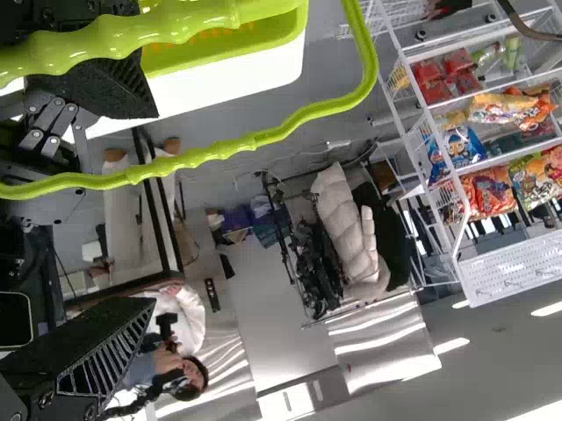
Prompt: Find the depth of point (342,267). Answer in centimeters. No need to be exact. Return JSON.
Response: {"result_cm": 344}

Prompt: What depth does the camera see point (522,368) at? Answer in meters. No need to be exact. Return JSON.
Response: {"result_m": 3.63}

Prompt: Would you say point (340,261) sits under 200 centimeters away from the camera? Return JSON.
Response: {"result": false}

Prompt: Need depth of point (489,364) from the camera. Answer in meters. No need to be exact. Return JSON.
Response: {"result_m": 3.99}

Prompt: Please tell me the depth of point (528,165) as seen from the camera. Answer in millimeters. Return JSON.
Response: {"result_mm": 1480}

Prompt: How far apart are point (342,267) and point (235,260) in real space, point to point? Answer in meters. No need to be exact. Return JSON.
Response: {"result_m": 1.93}

